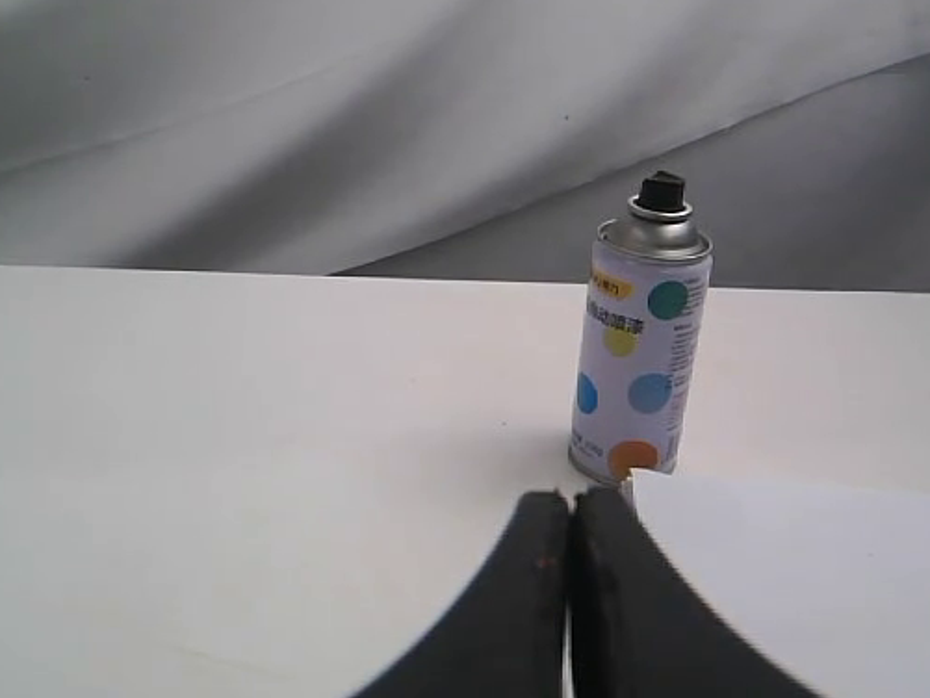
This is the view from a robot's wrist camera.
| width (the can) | 2.3 inches |
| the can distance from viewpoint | 17.3 inches |
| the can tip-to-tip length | 6.1 inches |
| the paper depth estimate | 16.0 inches |
